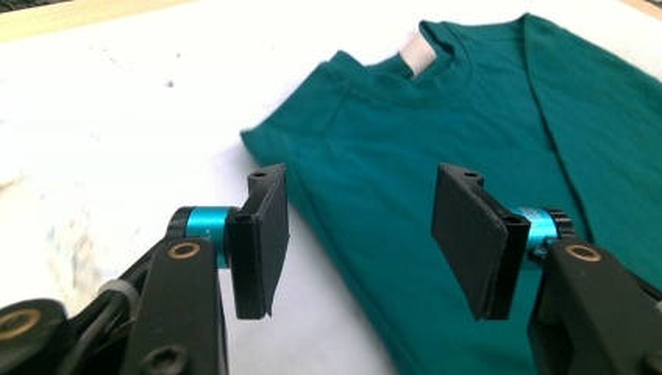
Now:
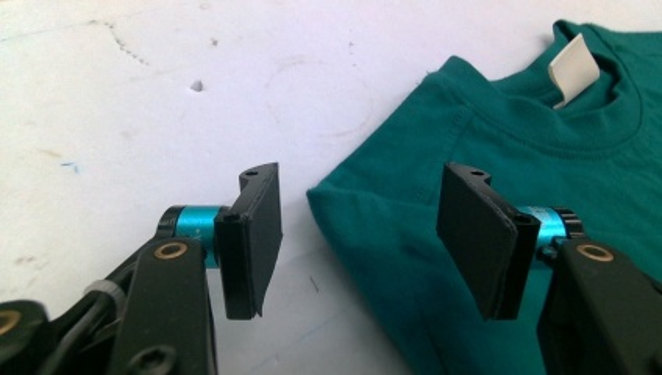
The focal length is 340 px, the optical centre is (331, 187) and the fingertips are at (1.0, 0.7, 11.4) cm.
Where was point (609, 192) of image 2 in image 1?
[439, 126]
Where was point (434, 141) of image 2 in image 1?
[324, 104]
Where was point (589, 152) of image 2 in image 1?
[428, 103]
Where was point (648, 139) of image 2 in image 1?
[471, 93]
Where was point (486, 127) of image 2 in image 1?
[359, 93]
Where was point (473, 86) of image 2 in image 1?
[352, 69]
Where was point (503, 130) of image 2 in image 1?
[370, 94]
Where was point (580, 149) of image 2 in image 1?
[422, 102]
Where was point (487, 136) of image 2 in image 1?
[360, 99]
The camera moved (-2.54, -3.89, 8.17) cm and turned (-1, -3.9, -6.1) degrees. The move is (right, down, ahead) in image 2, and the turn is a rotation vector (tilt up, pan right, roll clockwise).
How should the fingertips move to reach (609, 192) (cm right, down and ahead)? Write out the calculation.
Same point in image 1: (439, 126)
Lens distortion: small
Without the rotation = (439, 126) rotated by (1, 3.9, 6.1) degrees = (472, 132)
Disparity in x = 472 − 609 = -137 px
Pixels from centre = 472 − 331 = 141 px
Depth = (focal length × move right − pixels from centre × move ahead) / disparity = (340 × (-2.54) − 141 × 8.17) / (-137) = (-863.6 − 1151.97) / (-137) = -2015.57 / (-137) = 14.7 cm
Right of the camera ≈ 12.2 cm
Down from the camera ≈ 0.2 cm
From the fingertips = (right, down, depth) − fingertips = (12.2, 0.2, 14.7) − (1.0, 0.7, 11.4) = (11.2, -0.5, 3.3) cm
Between the fingers? no
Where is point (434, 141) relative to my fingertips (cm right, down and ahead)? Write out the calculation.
Same point in image 1: (324, 104)
Lens distortion: small
Without the rotation = (324, 104) rotated by (1, 3.9, 6.1) degrees = (356, 98)
Disparity in x = 356 − 434 = -78 px
Pixels from centre = 356 − 331 = 25 px
Depth = (focal length × move right − pixels from centre × move ahead) / disparity = (340 × (-2.54) − 25 × 8.17) / (-78) = (-863.6 − 204.25) / (-78) = -1067.85 / (-78) = 13.7 cm
Right of the camera = (x − centre x) × depth / focal length = (434 − 331) × 13.7 / 340 = 4.2 cm
Down from the camera = (y − centre y) × depth / focal length = (141 − 187) × 13.7 / 340 = -1.9 cm
From the fingertips = (right, down, depth) − fingertips = (4.2, -1.9, 13.7) − (1.0, 0.7, 11.4) = (3.2, -2.6, 2.3) cm
Between the fingers? no
